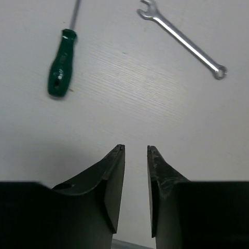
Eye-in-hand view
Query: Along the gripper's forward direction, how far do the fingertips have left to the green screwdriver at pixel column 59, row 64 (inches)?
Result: The approach depth from the fingertips to the green screwdriver at pixel column 59, row 64 is about 6.4 inches.
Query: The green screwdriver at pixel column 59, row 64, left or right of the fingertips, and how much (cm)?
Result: I need to move sideways to line up with the green screwdriver at pixel column 59, row 64, and the move is 11.2 centimeters left.
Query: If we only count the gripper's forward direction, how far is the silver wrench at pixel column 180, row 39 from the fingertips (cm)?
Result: Moving straight along its axis, the tool tip reaches the level of the silver wrench at pixel column 180, row 39 after 24.6 centimeters.
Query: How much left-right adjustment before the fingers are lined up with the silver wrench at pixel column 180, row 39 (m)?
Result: The horizontal offset in the image from the tool tip to the silver wrench at pixel column 180, row 39 is 0.067 meters right.
